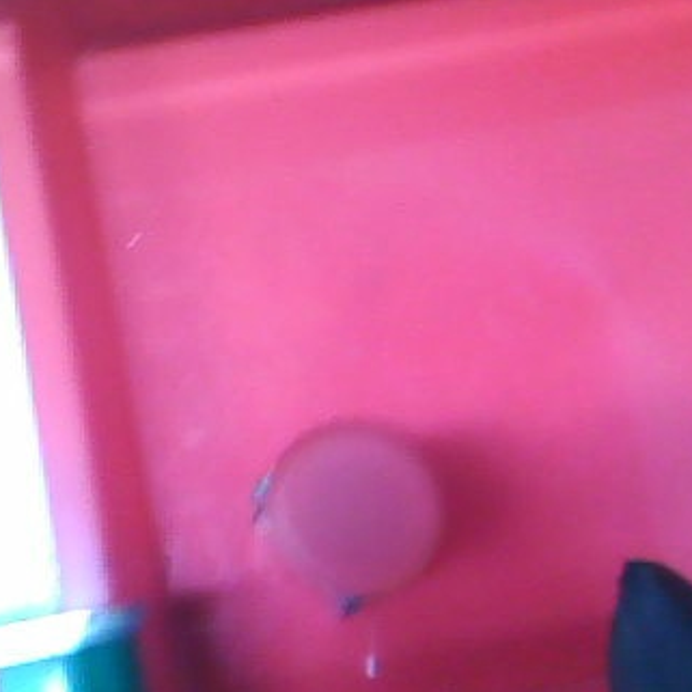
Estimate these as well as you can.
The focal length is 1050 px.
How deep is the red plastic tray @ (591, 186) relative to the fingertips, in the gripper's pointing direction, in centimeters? 21 cm
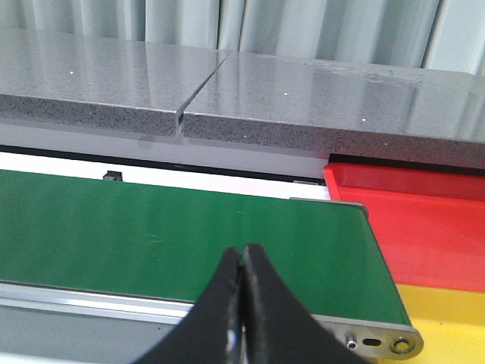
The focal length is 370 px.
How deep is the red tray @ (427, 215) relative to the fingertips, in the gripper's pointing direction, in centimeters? 34 cm
